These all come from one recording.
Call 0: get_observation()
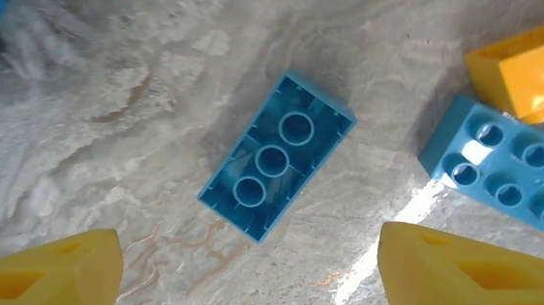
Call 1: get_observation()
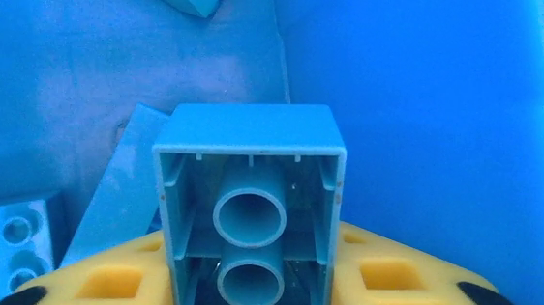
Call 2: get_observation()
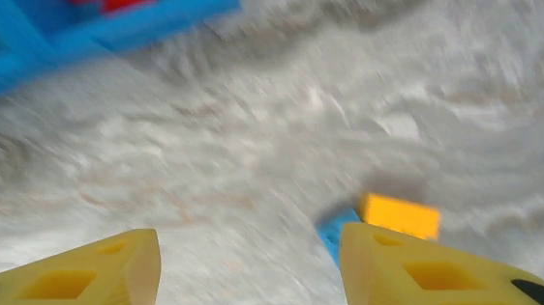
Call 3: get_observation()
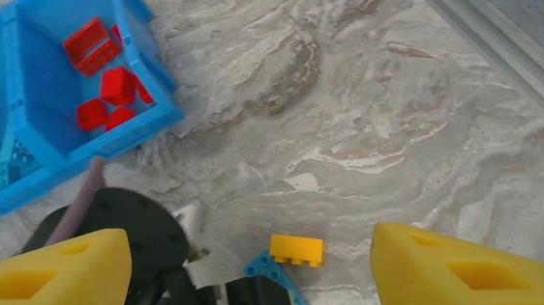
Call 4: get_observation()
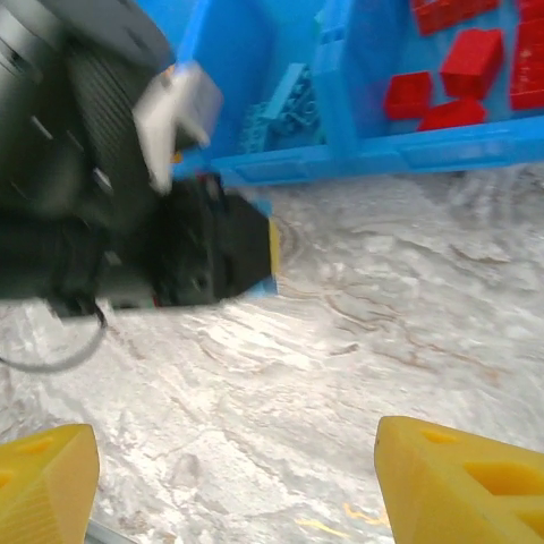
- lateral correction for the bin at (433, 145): Right: 142 millimeters
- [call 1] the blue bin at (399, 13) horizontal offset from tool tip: Right: 34 millimeters
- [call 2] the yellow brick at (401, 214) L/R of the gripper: Right
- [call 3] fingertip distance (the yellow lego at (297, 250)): 273 millimeters
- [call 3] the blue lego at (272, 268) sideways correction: Right: 25 millimeters
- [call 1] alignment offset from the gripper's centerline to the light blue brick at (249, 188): Left: 0 millimeters; up: 29 millimeters
